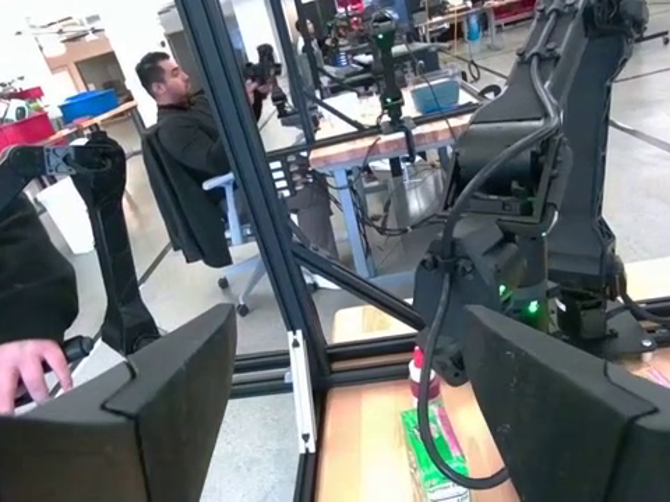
Of the two, the spot at pixel (391, 321) and the spot at pixel (624, 237), the farther is the spot at pixel (624, 237).
In camera coordinates, the spot at pixel (328, 426) has a depth of 0.6 meters.
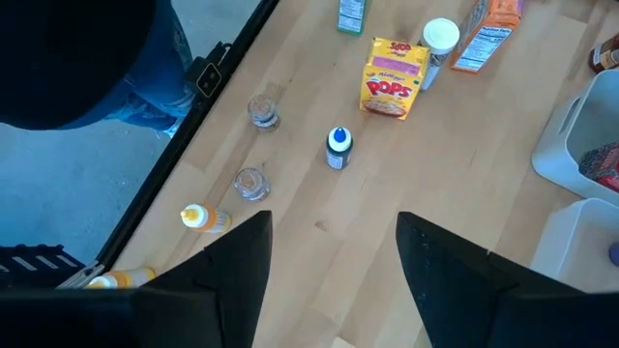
In camera coordinates, the spot at pixel (495, 157) has a depth of 0.5 meters.
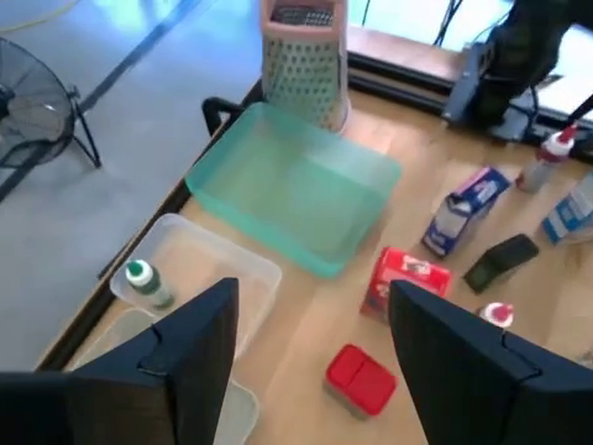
In camera coordinates, the spot at pixel (423, 294) has a depth of 0.1 meters.
